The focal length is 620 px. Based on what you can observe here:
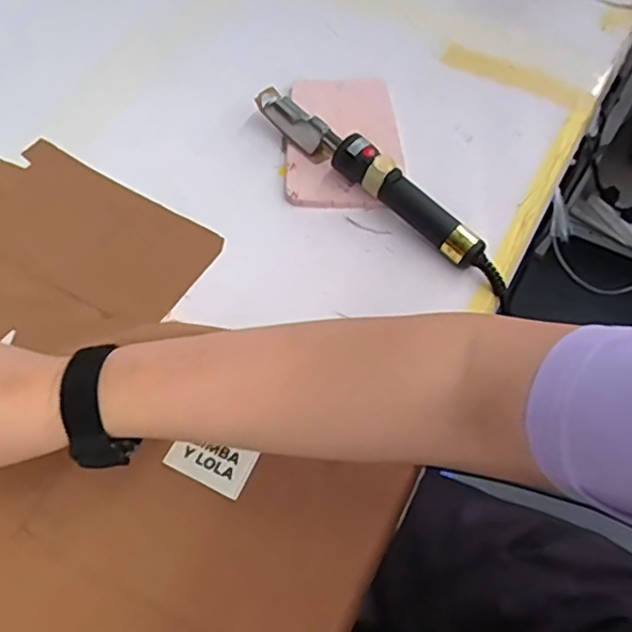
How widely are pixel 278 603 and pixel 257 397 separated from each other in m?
0.17

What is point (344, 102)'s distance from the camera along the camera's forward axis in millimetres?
666

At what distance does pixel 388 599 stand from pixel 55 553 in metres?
0.34

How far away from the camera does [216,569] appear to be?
41.0 cm

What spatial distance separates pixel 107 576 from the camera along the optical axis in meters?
0.39

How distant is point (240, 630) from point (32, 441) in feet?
0.61

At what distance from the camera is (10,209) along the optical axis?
575mm

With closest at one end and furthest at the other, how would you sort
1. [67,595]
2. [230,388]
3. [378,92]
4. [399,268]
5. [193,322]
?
1. [230,388]
2. [67,595]
3. [193,322]
4. [399,268]
5. [378,92]

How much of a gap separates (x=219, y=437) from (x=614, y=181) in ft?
5.00

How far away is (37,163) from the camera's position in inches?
23.79

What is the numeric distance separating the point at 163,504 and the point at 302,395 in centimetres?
16.3

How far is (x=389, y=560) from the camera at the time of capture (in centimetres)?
64.0

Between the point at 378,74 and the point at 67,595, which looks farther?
the point at 378,74

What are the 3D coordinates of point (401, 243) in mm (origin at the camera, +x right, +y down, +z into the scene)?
(77, -66, 567)

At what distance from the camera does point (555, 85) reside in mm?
711

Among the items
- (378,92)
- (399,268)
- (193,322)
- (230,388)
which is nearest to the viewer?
(230,388)

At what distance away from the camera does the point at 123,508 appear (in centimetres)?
40.8

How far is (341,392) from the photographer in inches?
12.44

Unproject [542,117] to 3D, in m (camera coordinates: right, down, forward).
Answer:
(0.241, -0.212, 0.671)

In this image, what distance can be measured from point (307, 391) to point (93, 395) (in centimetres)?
11.3

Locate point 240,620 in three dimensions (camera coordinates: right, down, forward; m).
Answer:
(-0.050, 0.198, 0.400)

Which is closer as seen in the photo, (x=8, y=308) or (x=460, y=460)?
(x=460, y=460)

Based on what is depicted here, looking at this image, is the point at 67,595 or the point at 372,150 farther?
the point at 372,150
